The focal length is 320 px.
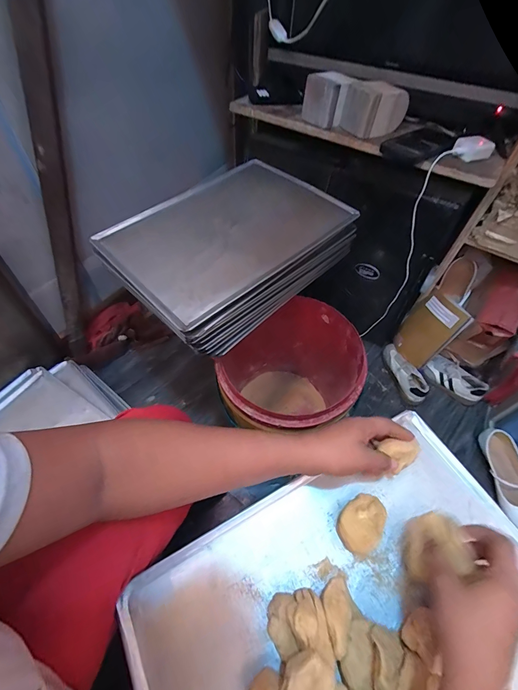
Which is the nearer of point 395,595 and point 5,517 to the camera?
point 5,517

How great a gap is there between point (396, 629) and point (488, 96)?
1082 mm

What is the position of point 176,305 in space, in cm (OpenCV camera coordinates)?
(-13.5, -6.5, 52.3)

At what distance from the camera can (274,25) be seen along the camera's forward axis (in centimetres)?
63.8

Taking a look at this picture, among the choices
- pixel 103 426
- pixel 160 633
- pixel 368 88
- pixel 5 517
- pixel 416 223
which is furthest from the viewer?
pixel 416 223

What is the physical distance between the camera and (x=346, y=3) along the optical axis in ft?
2.325

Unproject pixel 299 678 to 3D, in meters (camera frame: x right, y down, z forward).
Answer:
(0.036, 0.297, 0.283)

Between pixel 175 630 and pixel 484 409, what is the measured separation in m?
0.919

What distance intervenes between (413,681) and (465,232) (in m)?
0.794

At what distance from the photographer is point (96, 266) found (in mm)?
921

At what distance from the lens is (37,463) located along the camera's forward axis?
27.1cm

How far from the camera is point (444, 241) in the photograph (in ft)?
2.376

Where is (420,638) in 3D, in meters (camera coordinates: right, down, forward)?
(0.164, 0.298, 0.323)

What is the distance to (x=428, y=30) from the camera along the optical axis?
902 mm

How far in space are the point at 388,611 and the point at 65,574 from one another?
35.1cm

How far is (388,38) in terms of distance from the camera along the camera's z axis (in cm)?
88.1

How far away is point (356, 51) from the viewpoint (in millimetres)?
863

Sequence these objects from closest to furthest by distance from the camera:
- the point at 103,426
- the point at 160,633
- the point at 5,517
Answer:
the point at 5,517 → the point at 103,426 → the point at 160,633

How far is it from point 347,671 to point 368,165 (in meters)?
0.829

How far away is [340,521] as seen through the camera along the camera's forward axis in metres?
0.393

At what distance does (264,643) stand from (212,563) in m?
0.095

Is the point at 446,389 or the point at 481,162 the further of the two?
the point at 446,389

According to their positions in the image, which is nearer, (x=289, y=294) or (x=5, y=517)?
(x=5, y=517)
